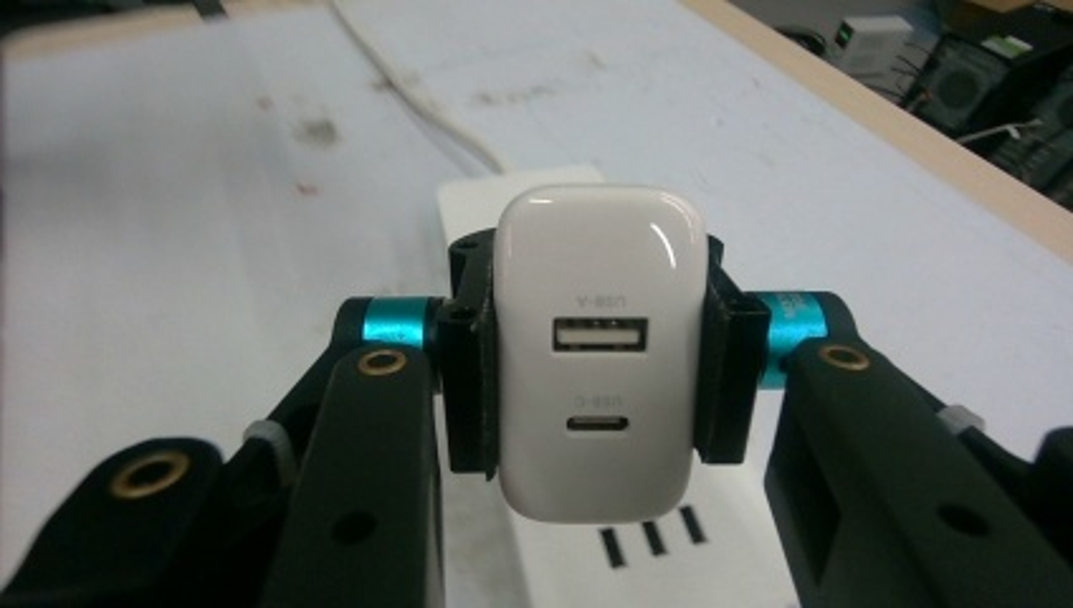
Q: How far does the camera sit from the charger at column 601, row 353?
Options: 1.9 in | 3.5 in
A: 3.5 in
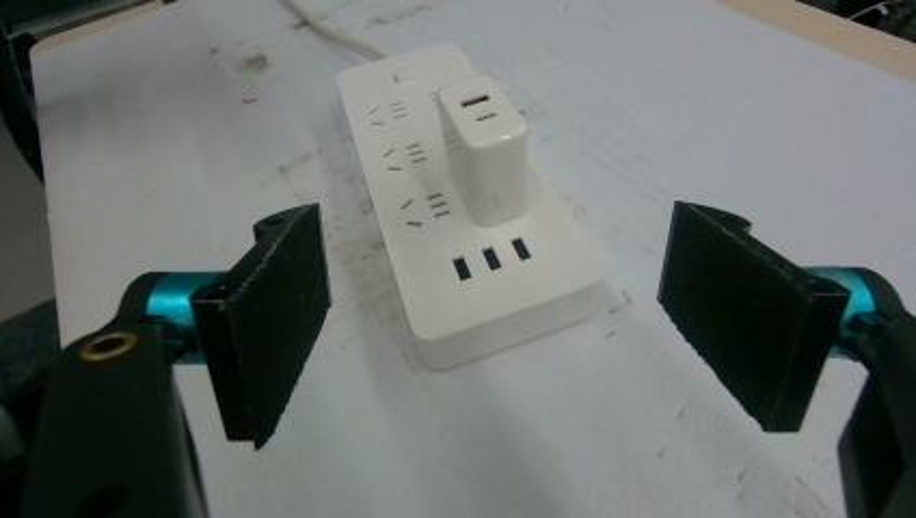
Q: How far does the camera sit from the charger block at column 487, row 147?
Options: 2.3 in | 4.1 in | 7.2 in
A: 7.2 in
